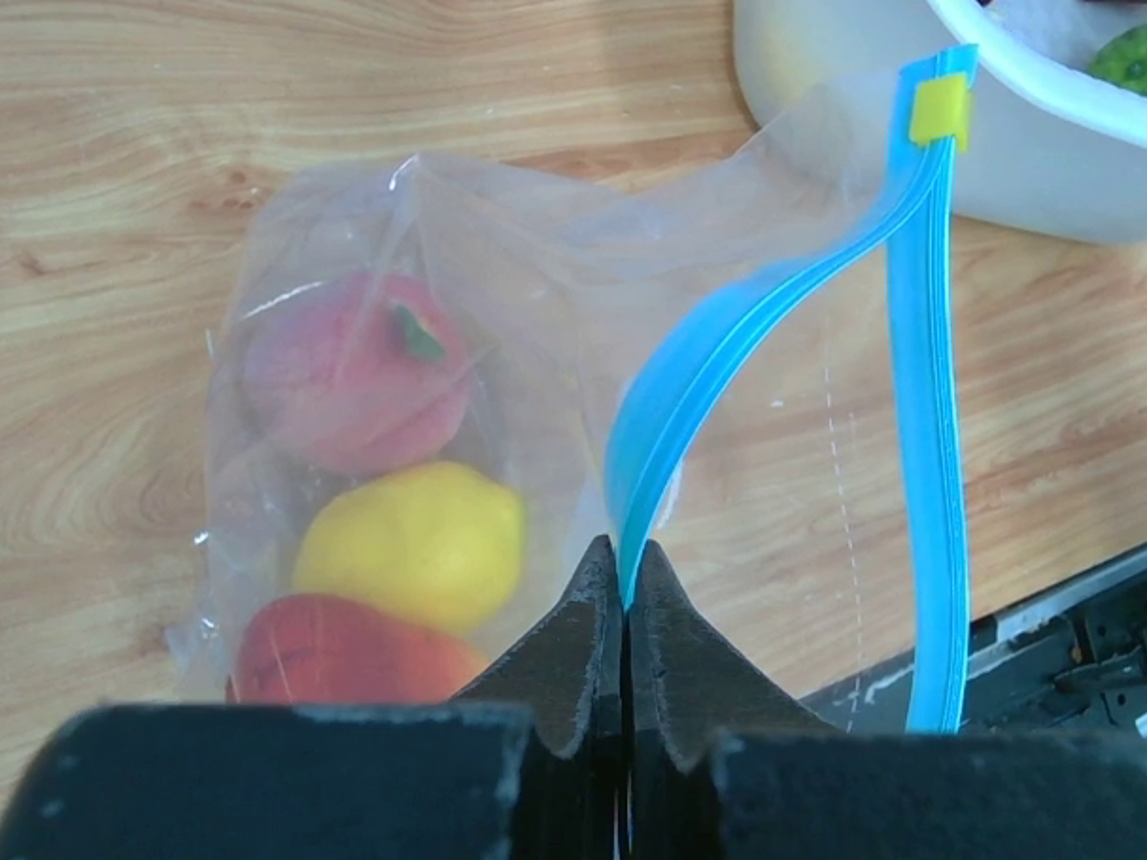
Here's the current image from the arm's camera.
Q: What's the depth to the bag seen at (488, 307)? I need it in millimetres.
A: I'd estimate 335 millimetres.
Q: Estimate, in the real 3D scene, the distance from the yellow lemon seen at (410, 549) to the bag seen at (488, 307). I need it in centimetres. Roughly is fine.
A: Just about 11 centimetres.
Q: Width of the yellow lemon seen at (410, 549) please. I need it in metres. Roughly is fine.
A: Around 0.07 metres, I'd say.
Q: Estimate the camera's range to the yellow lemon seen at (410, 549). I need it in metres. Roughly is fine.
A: Close to 0.27 metres.
